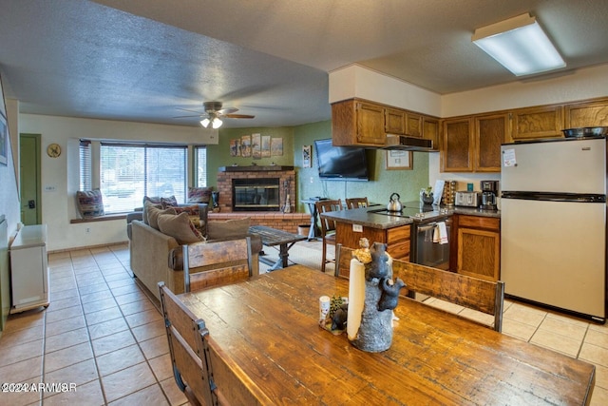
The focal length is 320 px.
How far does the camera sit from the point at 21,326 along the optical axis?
2830 millimetres

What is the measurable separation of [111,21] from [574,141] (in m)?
3.91

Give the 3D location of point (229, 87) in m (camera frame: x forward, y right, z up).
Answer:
(3.88, -0.91, 1.41)

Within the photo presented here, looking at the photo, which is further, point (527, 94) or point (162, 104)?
point (162, 104)

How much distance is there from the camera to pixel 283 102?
4727 millimetres

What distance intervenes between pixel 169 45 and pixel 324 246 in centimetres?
268

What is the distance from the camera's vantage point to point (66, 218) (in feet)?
18.5

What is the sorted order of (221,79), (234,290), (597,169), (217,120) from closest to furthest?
(234,290)
(597,169)
(221,79)
(217,120)

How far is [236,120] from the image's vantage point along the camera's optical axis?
6246 millimetres

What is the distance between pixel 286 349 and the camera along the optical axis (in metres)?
1.06

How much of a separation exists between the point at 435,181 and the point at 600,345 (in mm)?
2514

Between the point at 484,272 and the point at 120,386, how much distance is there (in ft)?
11.8

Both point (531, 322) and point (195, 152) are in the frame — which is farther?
point (195, 152)

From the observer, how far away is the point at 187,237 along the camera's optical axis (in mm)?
2949

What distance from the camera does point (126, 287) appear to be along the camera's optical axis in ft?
12.5

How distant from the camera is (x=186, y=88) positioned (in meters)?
3.94

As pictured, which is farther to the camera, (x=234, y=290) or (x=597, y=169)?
(x=597, y=169)

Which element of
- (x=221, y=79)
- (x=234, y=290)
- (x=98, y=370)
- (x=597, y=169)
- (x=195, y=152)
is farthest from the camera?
(x=195, y=152)

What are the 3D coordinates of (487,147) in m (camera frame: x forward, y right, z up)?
(3.89, 2.25, 0.67)

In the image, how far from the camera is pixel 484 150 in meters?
3.92

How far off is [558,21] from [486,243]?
2191 millimetres

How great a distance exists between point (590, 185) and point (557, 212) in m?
0.33

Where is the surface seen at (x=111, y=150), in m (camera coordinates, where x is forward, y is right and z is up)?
(6.33, -3.83, 1.04)
